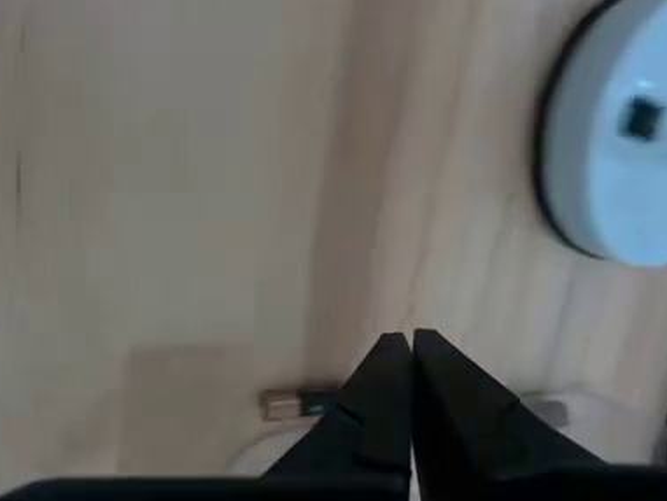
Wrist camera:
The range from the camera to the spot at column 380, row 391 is 78 millimetres.
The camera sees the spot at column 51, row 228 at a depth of 173 millimetres.
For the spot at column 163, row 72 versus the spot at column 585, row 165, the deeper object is the spot at column 585, row 165.
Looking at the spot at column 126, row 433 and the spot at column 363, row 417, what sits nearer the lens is the spot at column 363, row 417.
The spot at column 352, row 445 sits 64 millimetres from the camera.
